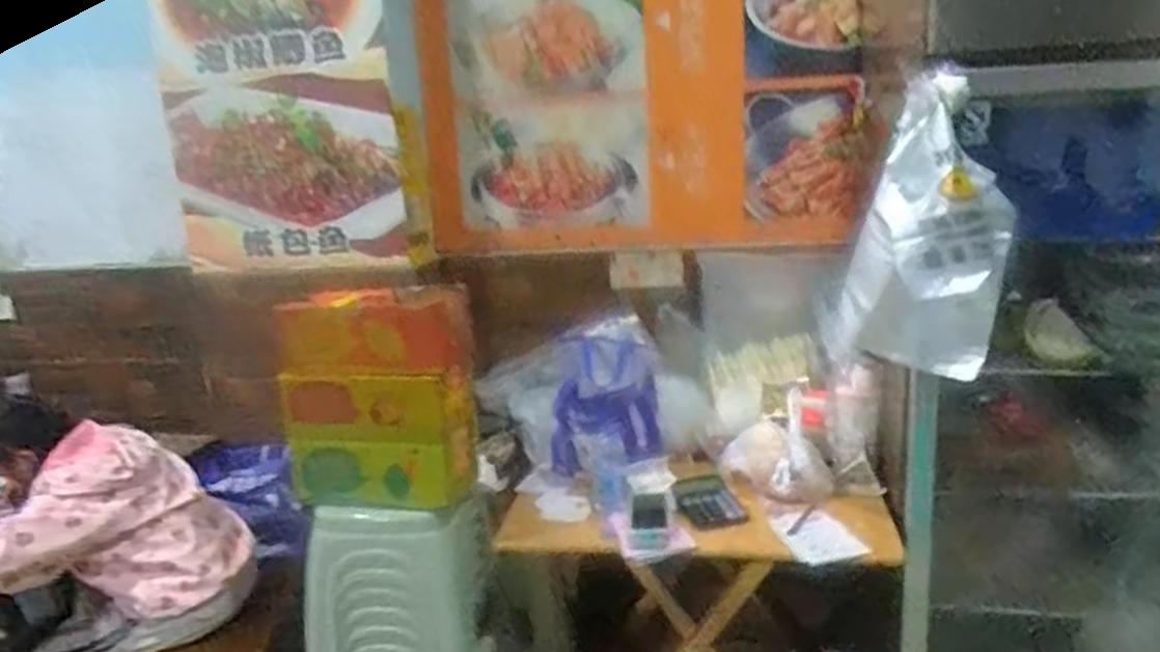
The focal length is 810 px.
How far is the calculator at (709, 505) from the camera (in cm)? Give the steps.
Edge pixels: (671, 487), (748, 519)
True span ≈ 16.5 cm
Span in the image = √((748 − 671)² + (519 − 487)²) = 83 px
Distance from the camera = focal length × true span ÷ span in the image = 810 × 16.5 ÷ 83 = 161.0 cm
